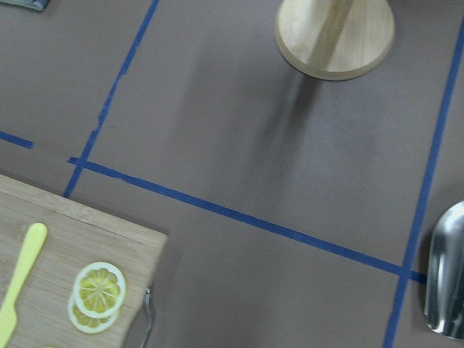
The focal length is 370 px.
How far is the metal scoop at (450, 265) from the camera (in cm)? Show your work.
Physical span ≈ 12.9 cm
Edge pixels: (450, 208), (450, 337)
Span in pixels = 337 − 208 = 129 px
Distance = focal length × physical span / span in pixels = 370 × 12.9 / 129 = 37.0 cm
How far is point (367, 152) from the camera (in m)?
0.441
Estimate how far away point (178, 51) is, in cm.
49.7
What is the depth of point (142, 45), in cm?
50.3
